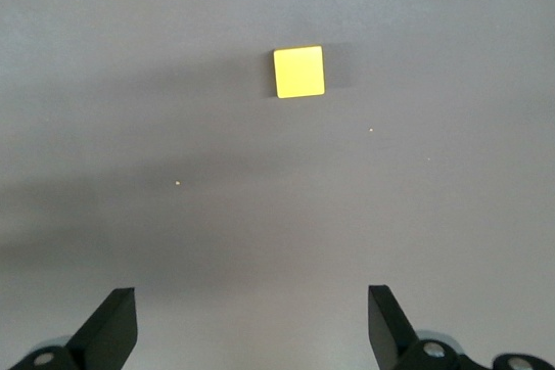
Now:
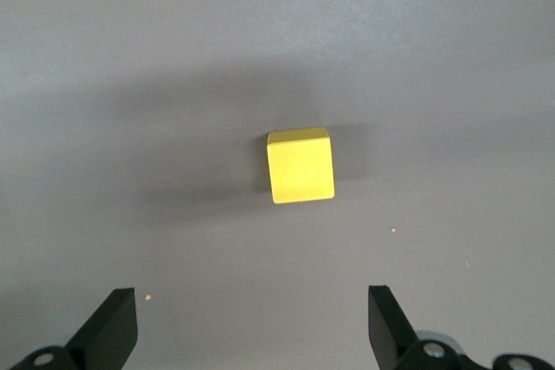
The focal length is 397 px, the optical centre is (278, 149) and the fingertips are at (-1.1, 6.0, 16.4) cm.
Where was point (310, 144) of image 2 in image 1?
[306, 50]
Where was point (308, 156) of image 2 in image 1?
[305, 60]
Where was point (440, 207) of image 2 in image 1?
[407, 111]
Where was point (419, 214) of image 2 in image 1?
[391, 116]
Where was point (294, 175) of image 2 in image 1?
[294, 74]
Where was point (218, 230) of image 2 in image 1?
[233, 126]
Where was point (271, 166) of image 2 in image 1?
[276, 67]
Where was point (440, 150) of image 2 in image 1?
[409, 64]
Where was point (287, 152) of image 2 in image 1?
[289, 56]
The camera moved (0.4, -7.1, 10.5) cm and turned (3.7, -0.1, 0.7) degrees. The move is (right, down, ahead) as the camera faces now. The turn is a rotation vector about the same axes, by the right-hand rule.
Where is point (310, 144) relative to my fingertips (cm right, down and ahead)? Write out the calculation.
In image 1: (306, 50)
Lens distortion: small
Corrected for the turn = (306, 50) rotated by (-3.7, 0.1, -0.7) degrees = (305, 76)
Parallax in y = 76 - 144 = -68 px
Pixels from centre = 76 - 149 = -73 px
Depth = (focal length * move down - pixels from centre * move ahead) / parallax = (397 * (-7.1) - (-73) * 10.5) / (-68) = (-2818.7 - (-766.5)) / (-68) = -2052.2 / (-68) = 30.2 cm
Right of the camera = (x - centre x) * depth / focal length = (310 - 278) * 30.2 / 397 = 2.4 cm
Down from the camera = (y - centre y) * depth / focal length = (144 - 149) * 30.2 / 397 = -0.4 cm
From the fingertips = (right, down, depth) - fingertips = (2.4, -0.4, 30.2) - (-1.1, 6.0, 16.4) = (3.5, -6.4, 13.8) cm
If I closed now, would that point be between the fingertips? no
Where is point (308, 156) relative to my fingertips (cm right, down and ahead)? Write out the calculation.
In image 1: (305, 60)
Lens distortion: small
Corrected for the turn = (305, 60) rotated by (-3.7, 0.1, -0.7) degrees = (304, 86)
Parallax in y = 86 - 156 = -70 px
Pixels from centre = 86 - 149 = -63 px
Depth = (focal length * move down - pixels from centre * move ahead) / parallax = (397 * (-7.1) - (-63) * 10.5) / (-70) = (-2818.7 - (-661.5)) / (-70) = -2157.2 / (-70) = 30.8 cm
Right of the camera = (x - centre x) * depth / focal length = (308 - 278) * 30.8 / 397 = 2.3 cm
Down from the camera = (y - centre y) * depth / focal length = (156 - 149) * 30.8 / 397 = 0.5 cm
From the fingertips = (right, down, depth) - fingertips = (2.3, 0.5, 30.8) - (-1.1, 6.0, 16.4) = (3.4, -5.5, 14.4) cm
If I closed now, would that point be between the fingertips? no
